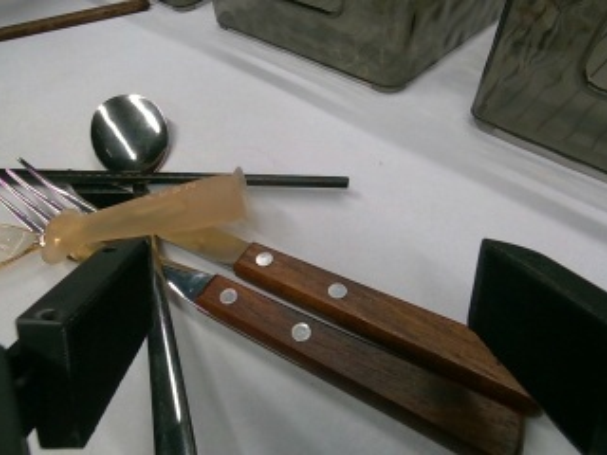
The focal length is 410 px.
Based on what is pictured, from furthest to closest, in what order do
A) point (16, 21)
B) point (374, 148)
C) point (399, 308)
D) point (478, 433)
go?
point (16, 21) > point (374, 148) > point (399, 308) > point (478, 433)

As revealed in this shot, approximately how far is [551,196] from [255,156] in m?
0.121

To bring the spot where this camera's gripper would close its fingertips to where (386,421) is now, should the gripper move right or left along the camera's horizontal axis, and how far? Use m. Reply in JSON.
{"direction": "right", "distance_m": 0.022}

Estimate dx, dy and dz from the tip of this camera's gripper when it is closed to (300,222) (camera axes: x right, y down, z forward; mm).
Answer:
(-1, -8, 49)

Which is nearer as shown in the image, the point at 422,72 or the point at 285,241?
the point at 285,241

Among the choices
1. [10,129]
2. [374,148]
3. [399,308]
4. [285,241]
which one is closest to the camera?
[399,308]

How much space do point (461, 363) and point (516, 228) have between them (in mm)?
66

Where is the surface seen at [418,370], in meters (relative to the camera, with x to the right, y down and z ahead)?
(0.031, 0.039, 0.113)

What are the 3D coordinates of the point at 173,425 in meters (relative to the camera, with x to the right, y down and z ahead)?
(-0.036, 0.055, 0.111)

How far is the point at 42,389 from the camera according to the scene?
0.193 ft

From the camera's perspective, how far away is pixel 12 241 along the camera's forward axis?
0.522 ft

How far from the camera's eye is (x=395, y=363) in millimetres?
115

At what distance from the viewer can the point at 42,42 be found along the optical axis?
0.286 m

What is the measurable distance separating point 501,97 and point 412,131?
3.8 centimetres

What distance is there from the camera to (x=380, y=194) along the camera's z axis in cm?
16.9

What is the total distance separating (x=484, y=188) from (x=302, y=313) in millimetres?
94

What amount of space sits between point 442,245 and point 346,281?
4.3cm

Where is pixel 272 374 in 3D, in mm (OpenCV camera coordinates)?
(-10, 44, 123)

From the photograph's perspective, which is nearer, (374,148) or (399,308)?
(399,308)

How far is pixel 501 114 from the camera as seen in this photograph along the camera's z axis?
0.182 m

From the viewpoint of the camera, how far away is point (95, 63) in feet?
0.848

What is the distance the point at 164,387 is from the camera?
11.8 cm

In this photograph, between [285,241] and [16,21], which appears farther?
[16,21]

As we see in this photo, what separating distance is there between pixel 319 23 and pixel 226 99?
0.063 m

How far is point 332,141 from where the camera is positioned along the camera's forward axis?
19.3 centimetres

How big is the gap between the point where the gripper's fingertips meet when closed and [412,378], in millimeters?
44

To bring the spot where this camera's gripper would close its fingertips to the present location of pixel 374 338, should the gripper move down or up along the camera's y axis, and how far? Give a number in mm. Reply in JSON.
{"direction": "down", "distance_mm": 26}
